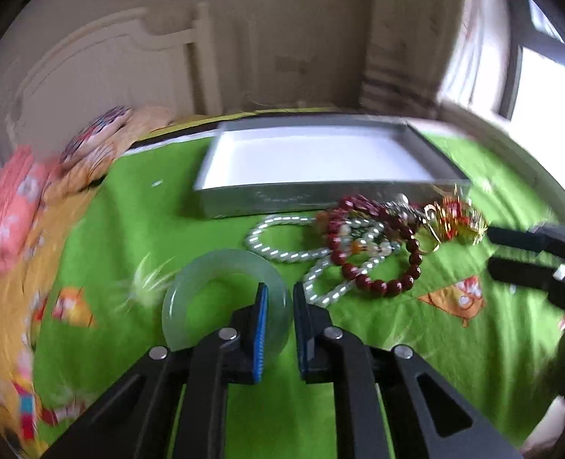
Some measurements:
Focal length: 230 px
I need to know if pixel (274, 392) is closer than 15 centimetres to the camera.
yes
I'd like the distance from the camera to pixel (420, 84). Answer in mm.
537 millimetres
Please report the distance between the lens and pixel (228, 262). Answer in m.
0.137 metres
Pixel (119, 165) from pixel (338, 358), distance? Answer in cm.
38.7 centimetres
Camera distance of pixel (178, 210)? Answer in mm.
204 millimetres
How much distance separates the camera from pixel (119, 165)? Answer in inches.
11.4 inches
